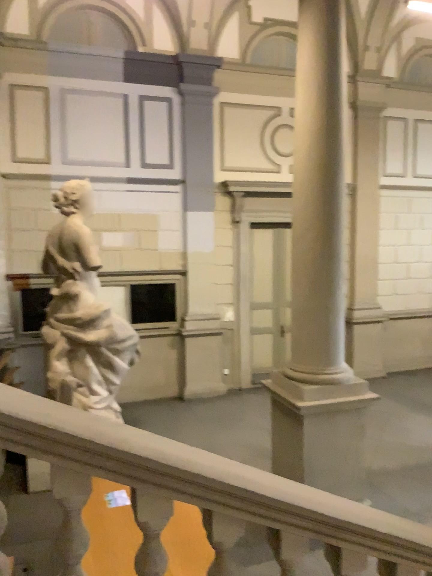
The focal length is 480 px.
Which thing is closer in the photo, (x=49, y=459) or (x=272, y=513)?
(x=49, y=459)

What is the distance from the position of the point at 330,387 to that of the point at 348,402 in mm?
226

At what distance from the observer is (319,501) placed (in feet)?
6.21

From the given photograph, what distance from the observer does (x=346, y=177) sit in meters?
4.74

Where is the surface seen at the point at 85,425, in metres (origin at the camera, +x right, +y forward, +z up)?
(-0.43, 1.57, -0.45)

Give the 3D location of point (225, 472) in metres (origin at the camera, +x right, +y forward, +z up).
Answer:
(0.03, 1.71, -0.66)

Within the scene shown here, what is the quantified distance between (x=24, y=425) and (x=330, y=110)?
4162 mm

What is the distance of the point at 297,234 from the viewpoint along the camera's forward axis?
4676 mm

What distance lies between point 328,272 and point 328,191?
2.57 feet

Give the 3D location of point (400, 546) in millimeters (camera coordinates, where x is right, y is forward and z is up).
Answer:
(727, 1907, -1032)

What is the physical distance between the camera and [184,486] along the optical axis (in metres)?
1.65

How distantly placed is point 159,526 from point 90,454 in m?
0.46

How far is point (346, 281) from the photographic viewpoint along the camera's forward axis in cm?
486

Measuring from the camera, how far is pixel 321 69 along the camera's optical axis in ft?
15.0

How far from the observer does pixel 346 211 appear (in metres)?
4.76

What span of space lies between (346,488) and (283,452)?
2.32 ft

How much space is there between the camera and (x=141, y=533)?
70.4 inches

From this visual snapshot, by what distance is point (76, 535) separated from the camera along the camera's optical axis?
1626 mm

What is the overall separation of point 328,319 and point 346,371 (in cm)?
59
